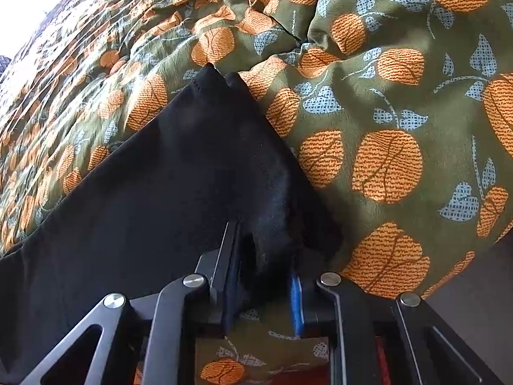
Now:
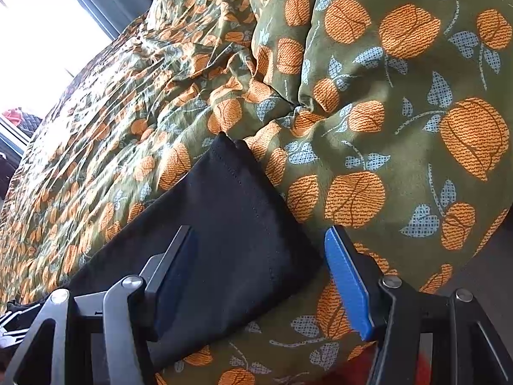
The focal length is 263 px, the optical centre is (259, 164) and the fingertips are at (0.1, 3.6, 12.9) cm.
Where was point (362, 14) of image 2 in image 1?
out of view
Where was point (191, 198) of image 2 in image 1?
[166, 143]
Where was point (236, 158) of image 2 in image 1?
[226, 95]
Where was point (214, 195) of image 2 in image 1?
[198, 140]
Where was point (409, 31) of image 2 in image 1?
out of view
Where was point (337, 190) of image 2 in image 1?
[367, 154]
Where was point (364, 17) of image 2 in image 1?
out of view
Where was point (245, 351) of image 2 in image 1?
[237, 343]
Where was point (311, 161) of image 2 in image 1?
[333, 112]
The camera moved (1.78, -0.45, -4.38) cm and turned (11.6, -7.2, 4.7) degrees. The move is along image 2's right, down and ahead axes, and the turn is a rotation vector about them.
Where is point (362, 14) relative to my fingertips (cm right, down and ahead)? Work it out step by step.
Same point in image 1: out of view, so can't triangulate
Depth by eye ≈ 15.4 cm
Right of the camera ≈ 7.3 cm
Down from the camera ≈ -10.6 cm
From the fingertips = (right, down, depth) - fingertips = (7.3, -10.6, 15.4) - (0.1, 3.6, 12.9) = (7.2, -14.2, 2.5) cm
Is that point where the fingertips would close? no
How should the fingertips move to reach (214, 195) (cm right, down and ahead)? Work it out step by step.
Same point in image 1: (198, 140)
Lens distortion: small
With the camera's turn undone = (198, 140) rotated by (-11.6, 7.2, -4.7) degrees = (232, 197)
Disparity in x = 232 - 214 = 18 px
Pixels from centre = 232 - 259 = -27 px
Depth = (focal length · move right - pixels from centre · move ahead) / disparity = (263 · 1.78 - (-27) · (-4.38)) / 18 = (468.14 - 118.26) / 18 = 349.88 / 18 = 19.4 cm
Right of the camera = (x - centre x) · depth / focal length = (214 - 259) · 19.4 / 263 = -3.3 cm
Down from the camera = (y - centre y) · depth / focal length = (195 - 164) · 19.4 / 263 = 2.3 cm
From the fingertips = (right, down, depth) - fingertips = (-3.3, 2.3, 19.4) - (0.1, 3.6, 12.9) = (-3.4, -1.3, 6.5) cm
Is that point where the fingertips would close? no
